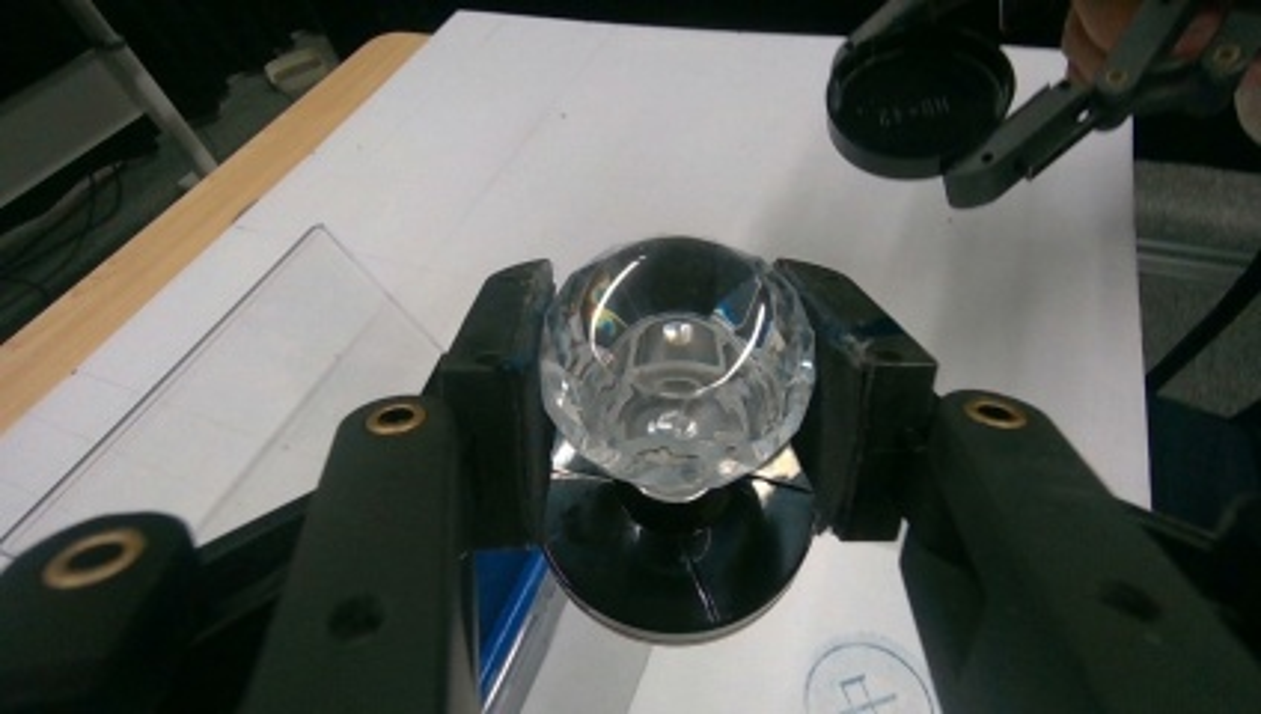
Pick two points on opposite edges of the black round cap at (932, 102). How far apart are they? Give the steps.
Physical span ≈ 5.2 cm
Edge pixels: (828, 102), (1009, 102)
Span in pixels = 1009 − 828 = 181 px
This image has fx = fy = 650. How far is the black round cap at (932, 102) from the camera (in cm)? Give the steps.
Depth = focal length × physical span ÷ span in pixels = 650 × 5.2 ÷ 181 = 18.7 cm
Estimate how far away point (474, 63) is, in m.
0.497
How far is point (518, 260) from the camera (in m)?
0.355
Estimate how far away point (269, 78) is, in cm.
202.3
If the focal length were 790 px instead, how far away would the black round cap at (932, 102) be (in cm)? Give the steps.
Depth = focal length × physical span ÷ span in pixels = 790 × 5.2 ÷ 181 = 22.7 cm
